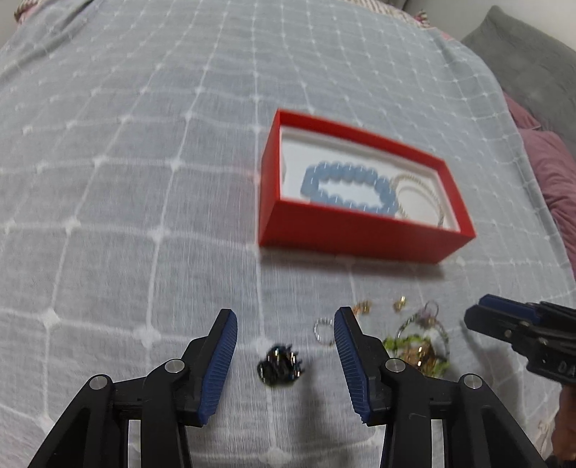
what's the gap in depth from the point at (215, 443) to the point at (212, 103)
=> 15.3 cm.
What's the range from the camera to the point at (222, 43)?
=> 39.2 cm.
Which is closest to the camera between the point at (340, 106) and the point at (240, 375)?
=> The point at (240, 375).
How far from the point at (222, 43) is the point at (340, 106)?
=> 28.0 cm.
